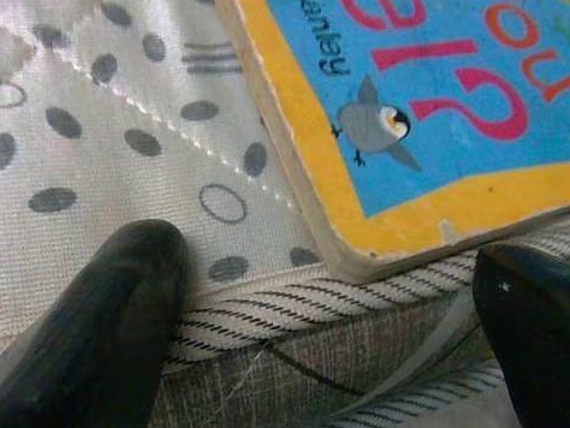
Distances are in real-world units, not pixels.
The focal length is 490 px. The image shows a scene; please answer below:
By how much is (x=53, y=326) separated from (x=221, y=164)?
0.060m

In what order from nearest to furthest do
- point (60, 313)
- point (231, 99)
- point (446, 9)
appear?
point (60, 313) → point (231, 99) → point (446, 9)

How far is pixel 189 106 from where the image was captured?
0.395 ft

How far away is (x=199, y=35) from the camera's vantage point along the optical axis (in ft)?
0.424

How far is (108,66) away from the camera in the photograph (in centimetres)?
12.0

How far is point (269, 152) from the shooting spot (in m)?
0.119

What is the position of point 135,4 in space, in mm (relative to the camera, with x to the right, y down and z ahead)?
(-39, -55, 129)

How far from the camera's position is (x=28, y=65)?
11.5cm

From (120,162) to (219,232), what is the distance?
0.027 m

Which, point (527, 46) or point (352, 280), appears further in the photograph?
point (527, 46)

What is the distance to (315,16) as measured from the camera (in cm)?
13.2

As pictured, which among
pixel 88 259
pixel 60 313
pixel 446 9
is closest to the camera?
pixel 60 313

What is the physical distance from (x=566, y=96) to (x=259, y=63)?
3.73 inches

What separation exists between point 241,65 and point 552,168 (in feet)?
0.291

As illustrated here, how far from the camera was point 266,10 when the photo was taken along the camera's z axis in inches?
5.08

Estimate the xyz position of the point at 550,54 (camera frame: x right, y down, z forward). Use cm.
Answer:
(8.4, -5.0, 15.1)

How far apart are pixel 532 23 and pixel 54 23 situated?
0.141 metres

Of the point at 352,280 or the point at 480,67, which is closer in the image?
the point at 352,280

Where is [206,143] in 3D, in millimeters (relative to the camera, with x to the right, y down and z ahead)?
(-19, -17, 117)

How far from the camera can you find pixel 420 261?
0.114m

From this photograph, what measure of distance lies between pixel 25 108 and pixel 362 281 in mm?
85

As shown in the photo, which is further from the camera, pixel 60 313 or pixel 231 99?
pixel 231 99

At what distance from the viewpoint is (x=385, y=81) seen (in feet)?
0.418
